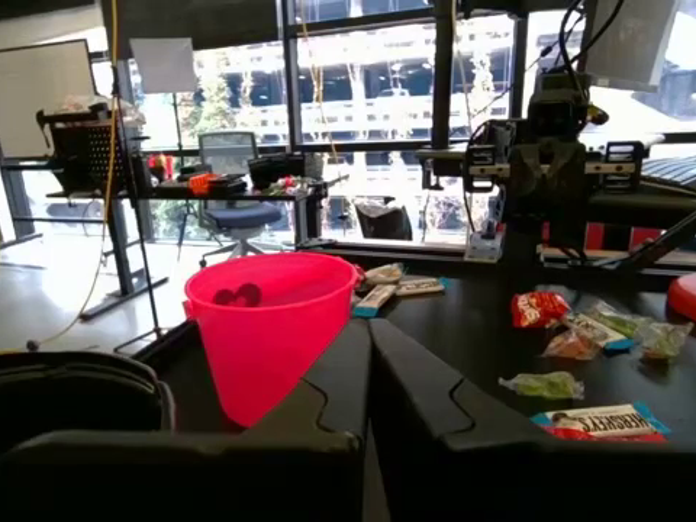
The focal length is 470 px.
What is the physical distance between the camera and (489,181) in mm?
597

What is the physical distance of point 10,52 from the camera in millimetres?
3406

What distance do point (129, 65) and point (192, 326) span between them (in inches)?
143.17

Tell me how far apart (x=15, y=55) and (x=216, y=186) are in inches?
103.24

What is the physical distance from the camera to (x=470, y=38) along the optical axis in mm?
2881

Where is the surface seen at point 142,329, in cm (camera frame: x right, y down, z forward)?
(-114.1, 38.2, 251.9)

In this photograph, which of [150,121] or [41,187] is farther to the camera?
[41,187]

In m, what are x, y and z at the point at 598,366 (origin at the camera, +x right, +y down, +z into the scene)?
(0.240, 0.102, 0.469)

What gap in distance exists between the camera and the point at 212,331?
0.35 m

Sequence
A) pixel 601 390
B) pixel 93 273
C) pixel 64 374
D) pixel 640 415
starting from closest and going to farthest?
pixel 64 374, pixel 640 415, pixel 601 390, pixel 93 273

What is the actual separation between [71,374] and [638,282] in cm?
70.6

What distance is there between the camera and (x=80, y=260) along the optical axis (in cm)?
372.5

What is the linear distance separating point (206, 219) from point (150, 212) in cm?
95.0

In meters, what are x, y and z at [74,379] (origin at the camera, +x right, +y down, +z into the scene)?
(-0.140, 0.060, 0.228)

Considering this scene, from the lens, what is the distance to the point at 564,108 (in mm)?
541

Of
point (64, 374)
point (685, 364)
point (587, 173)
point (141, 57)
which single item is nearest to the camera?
point (64, 374)

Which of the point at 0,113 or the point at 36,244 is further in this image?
the point at 36,244

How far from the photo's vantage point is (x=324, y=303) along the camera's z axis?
0.35 metres

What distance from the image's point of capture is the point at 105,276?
3.32 metres

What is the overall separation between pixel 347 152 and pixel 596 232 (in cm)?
268.0

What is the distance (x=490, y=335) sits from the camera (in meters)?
0.54

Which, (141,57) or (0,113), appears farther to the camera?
(0,113)

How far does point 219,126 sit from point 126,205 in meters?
0.95
